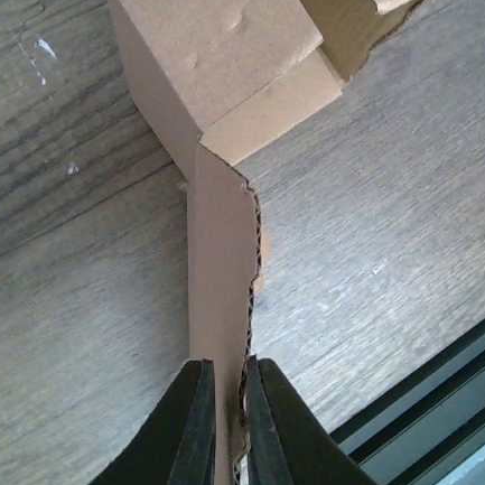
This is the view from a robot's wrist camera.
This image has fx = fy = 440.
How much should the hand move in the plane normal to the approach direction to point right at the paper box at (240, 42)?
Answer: 3 mm to the right, then 66 mm up
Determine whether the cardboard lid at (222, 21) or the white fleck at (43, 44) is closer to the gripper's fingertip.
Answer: the cardboard lid
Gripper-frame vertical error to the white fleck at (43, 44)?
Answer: 61 mm up
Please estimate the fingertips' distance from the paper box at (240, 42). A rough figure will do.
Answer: approximately 87 mm
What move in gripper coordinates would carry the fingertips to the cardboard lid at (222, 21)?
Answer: 2 mm to the left, then 71 mm up, then 59 mm forward
